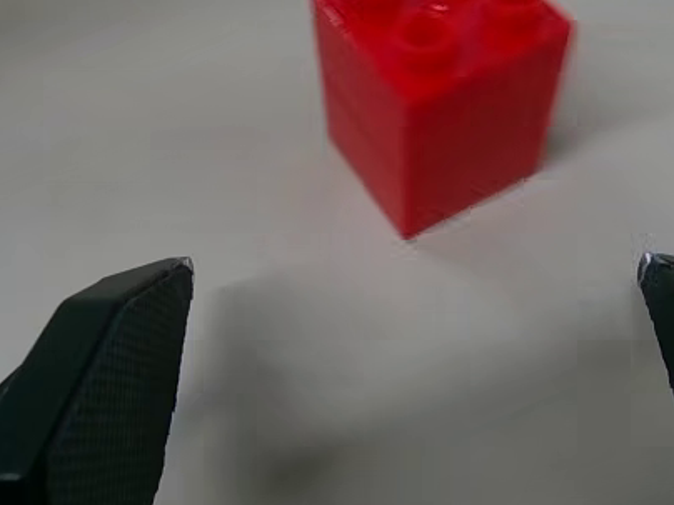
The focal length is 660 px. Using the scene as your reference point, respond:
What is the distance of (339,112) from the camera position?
121mm

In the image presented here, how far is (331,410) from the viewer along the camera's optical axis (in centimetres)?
10.2

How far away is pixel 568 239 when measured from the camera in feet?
0.377

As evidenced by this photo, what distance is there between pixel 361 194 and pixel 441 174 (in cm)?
2.0

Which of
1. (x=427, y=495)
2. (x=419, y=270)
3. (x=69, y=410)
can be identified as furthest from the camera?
(x=419, y=270)

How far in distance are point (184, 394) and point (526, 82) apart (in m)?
0.072

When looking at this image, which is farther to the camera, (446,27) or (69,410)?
(446,27)

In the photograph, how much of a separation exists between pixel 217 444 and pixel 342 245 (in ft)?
0.130

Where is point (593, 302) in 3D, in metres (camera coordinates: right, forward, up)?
(0.042, 0.108, -0.008)

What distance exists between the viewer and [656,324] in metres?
0.100

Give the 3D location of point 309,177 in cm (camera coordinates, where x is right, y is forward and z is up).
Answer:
(-0.5, 12.7, 1.5)

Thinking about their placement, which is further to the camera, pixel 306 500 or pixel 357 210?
pixel 357 210

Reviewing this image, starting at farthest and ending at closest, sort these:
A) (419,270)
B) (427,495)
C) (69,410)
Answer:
(419,270)
(427,495)
(69,410)

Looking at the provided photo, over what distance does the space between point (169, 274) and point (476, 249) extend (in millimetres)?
54

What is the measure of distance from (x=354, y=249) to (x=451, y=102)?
3.3 centimetres

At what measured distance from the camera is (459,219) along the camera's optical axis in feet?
0.394

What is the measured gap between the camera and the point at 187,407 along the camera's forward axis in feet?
0.339

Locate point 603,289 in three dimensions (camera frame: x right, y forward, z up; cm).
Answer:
(4.4, 10.9, -0.6)

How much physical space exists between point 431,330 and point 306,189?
1.45 inches

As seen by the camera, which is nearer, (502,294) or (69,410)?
(69,410)

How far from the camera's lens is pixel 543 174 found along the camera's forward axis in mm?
123

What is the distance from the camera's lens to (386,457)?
0.098 metres

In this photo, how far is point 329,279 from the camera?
0.378 feet
